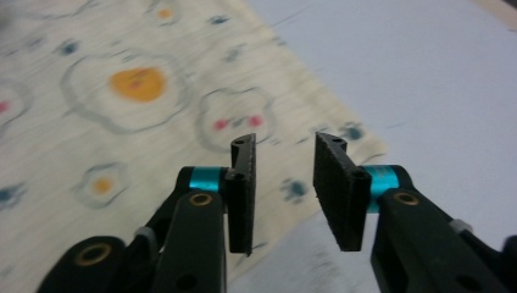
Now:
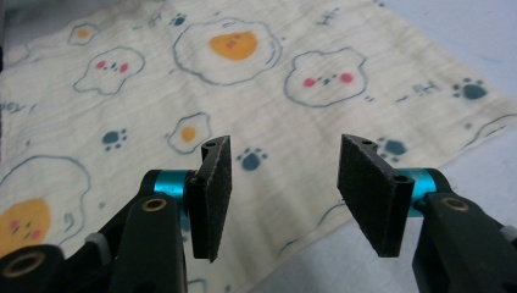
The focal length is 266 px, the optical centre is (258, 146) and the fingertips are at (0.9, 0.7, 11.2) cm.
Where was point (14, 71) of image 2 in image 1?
out of view
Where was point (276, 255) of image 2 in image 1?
out of view
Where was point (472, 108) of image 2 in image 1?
[353, 148]
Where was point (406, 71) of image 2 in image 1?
[304, 114]
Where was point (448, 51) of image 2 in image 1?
[336, 96]
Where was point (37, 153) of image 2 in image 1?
out of view
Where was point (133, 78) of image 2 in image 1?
[17, 122]
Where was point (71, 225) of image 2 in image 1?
out of view
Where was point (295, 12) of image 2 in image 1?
[200, 46]
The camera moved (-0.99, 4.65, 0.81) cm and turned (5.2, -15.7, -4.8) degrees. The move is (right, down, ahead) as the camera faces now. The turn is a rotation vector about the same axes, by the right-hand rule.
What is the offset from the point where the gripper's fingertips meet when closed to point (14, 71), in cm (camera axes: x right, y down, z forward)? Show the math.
Same point in image 1: out of view, so can't triangulate
Estimated depth ≈ 23.3 cm
Right of the camera ≈ -21.6 cm
Down from the camera ≈ -6.6 cm
From the fingertips = (right, down, depth) − fingertips = (-21.6, -6.6, 23.3) − (0.9, 0.7, 11.2) = (-22.5, -7.3, 12.1) cm
Between the fingers? no
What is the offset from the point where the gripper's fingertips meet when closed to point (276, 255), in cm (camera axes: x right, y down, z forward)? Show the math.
Same point in image 1: out of view, so can't triangulate
Estimated depth ≈ 12.3 cm
Right of the camera = (x − centre x) × depth / focal length = (276 − 258) × 12.3 / 266 = 0.8 cm
Down from the camera = (y − centre y) × depth / focal length = (255 − 146) × 12.3 / 266 = 5.0 cm
From the fingertips = (right, down, depth) − fingertips = (0.8, 5.0, 12.3) − (0.9, 0.7, 11.2) = (-0.1, 4.3, 1.1) cm
Between the fingers? no
